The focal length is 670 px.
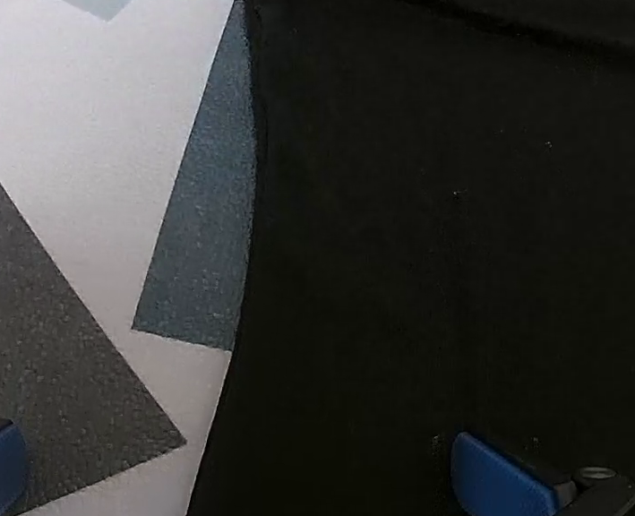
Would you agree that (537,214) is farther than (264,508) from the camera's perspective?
Yes

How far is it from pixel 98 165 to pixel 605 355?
0.16m

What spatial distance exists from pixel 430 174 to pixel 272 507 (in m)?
0.11

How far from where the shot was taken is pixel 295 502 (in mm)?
146

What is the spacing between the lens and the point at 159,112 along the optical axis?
8.28 inches

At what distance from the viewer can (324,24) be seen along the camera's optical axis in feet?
0.77

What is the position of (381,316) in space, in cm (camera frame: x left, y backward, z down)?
(-1.7, -17.4, 1.5)

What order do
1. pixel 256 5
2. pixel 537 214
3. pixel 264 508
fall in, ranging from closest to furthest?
pixel 264 508
pixel 537 214
pixel 256 5

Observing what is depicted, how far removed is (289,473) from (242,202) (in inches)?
3.19

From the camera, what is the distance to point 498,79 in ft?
0.76

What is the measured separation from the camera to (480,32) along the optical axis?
0.24 meters

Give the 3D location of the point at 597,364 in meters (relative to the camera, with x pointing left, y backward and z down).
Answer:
(-0.079, -0.174, 0.029)

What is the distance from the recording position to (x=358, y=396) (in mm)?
162

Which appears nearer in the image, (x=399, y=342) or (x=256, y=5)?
(x=399, y=342)

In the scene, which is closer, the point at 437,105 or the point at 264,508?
the point at 264,508

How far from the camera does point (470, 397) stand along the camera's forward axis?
0.540 ft

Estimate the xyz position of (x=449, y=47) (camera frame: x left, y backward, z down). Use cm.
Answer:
(-5.0, -23.6, -7.8)

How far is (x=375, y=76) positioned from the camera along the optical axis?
0.22 metres

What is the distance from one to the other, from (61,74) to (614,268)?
0.641ft

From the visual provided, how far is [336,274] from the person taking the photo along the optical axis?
179 millimetres

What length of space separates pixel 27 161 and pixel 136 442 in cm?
9.9

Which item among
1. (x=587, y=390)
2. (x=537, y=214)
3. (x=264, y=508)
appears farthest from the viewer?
(x=537, y=214)
